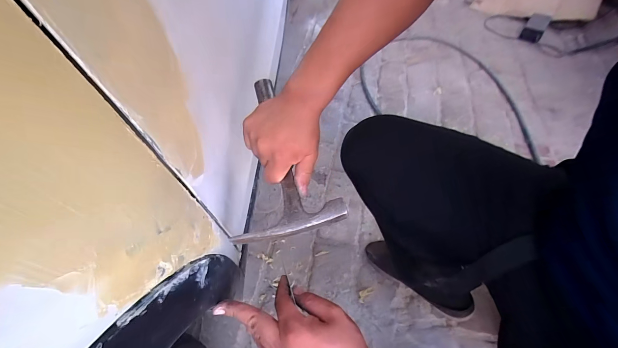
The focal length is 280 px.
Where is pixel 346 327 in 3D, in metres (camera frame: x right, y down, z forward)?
(0.043, 0.177, 0.319)

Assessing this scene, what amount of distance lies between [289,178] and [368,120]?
0.638ft

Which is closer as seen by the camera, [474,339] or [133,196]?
[133,196]

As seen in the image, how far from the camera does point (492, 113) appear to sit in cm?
107.4

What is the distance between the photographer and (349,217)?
0.866 metres

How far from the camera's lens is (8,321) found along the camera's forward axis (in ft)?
0.365

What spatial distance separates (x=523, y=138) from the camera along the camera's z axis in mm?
997

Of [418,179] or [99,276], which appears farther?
[418,179]

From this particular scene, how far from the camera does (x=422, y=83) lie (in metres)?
1.215

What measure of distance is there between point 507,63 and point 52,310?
5.336 feet

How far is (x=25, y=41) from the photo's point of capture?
0.447ft

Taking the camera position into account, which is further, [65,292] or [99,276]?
[99,276]

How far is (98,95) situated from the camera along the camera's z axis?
0.561 ft

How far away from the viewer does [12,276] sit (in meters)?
0.115

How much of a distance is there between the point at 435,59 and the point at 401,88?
1.008ft

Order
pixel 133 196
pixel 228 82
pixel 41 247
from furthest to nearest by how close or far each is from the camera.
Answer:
pixel 228 82 > pixel 133 196 > pixel 41 247

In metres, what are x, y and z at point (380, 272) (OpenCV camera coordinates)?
(0.200, 0.272, 0.770)

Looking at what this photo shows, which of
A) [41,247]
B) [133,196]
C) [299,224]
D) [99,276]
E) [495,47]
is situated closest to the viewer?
[41,247]

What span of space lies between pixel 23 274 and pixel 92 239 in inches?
1.34

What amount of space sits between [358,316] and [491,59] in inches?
50.12

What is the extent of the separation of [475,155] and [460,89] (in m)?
0.853

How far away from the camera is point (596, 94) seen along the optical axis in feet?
3.456

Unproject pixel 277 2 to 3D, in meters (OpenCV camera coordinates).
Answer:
(-0.102, -0.552, 0.894)
